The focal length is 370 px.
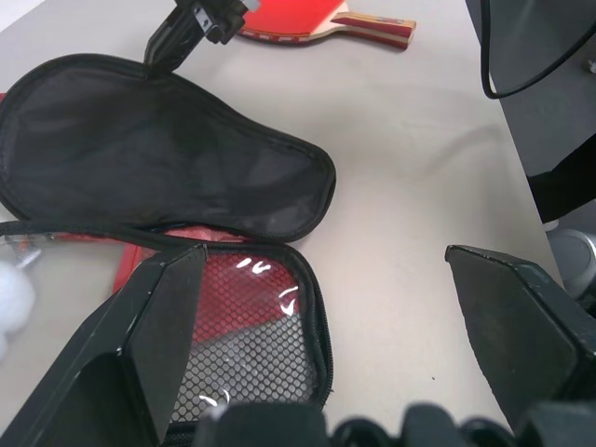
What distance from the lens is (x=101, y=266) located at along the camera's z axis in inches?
10.29

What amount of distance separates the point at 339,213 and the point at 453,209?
0.090m

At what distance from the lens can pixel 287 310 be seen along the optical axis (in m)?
0.242

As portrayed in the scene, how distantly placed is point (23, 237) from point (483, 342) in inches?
12.05

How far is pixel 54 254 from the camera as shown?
26.5 centimetres

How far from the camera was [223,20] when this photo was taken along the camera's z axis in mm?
312

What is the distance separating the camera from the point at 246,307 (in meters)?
0.243

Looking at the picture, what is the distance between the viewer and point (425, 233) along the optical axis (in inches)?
10.88

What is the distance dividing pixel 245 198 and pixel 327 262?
0.082 metres

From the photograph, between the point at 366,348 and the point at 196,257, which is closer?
the point at 196,257

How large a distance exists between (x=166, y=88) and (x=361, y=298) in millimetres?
267

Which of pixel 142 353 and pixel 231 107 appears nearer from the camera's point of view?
pixel 142 353

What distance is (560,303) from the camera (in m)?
0.066

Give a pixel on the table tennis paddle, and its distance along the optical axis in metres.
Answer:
[325, 18], 0.457 metres

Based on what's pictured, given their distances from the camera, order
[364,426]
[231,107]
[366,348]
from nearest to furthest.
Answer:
[364,426], [366,348], [231,107]

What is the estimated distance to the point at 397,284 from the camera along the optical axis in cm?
25.2

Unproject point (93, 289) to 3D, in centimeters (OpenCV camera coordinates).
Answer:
(-14.1, 4.3, 25.2)

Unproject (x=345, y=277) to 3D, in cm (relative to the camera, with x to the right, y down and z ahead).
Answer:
(3.3, 3.5, 25.6)
